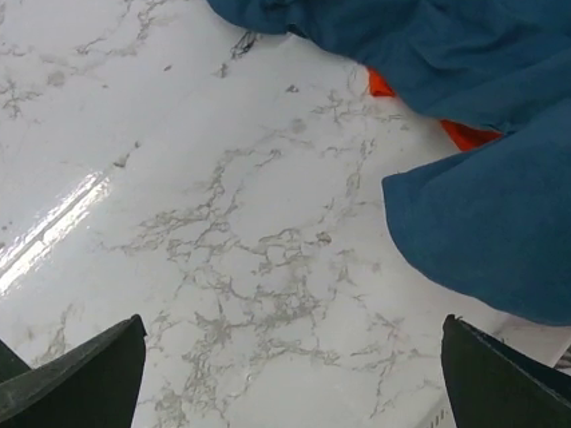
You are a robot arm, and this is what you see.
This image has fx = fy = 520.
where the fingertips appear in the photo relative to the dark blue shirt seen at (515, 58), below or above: Below.
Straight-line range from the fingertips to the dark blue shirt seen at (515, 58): 12.1 inches.
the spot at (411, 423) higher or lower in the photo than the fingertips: Lower.
